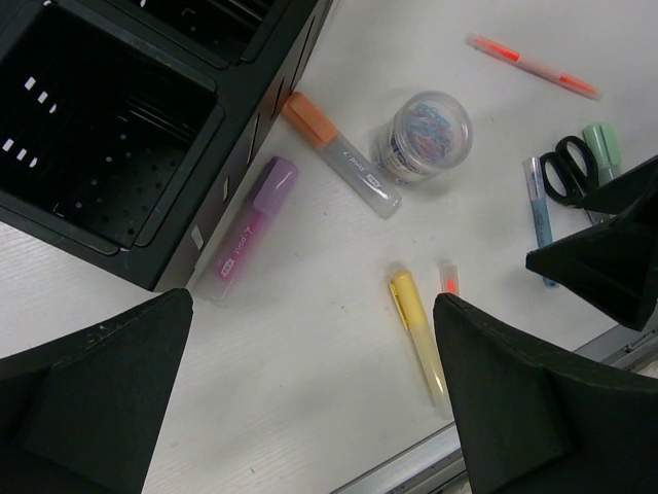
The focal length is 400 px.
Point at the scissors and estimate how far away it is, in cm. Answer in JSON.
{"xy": [579, 182], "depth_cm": 37.3}
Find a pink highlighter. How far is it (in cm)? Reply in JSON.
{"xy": [272, 187], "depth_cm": 28.8}
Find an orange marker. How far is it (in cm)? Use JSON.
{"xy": [480, 43], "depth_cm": 36.0}
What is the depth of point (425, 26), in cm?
35.2
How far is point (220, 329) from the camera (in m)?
0.283
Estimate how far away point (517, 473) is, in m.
0.085
